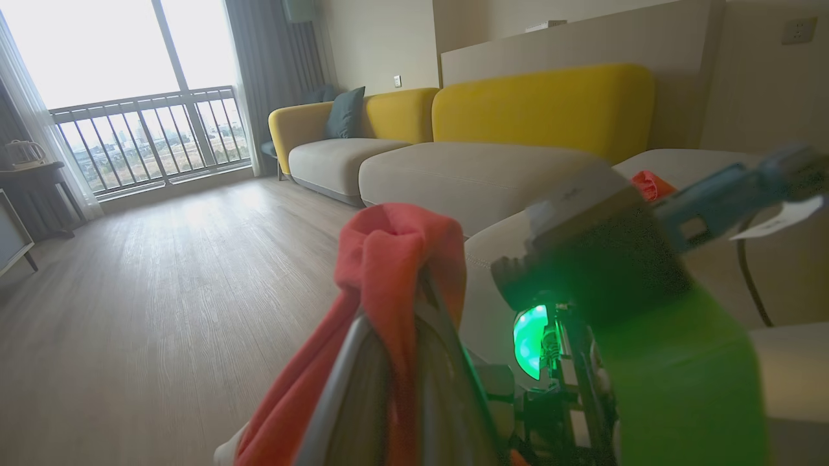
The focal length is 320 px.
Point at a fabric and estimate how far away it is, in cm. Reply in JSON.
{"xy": [579, 109], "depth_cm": 123.8}
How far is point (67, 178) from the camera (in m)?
2.43
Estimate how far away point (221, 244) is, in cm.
174.9
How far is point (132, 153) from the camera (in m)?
2.83
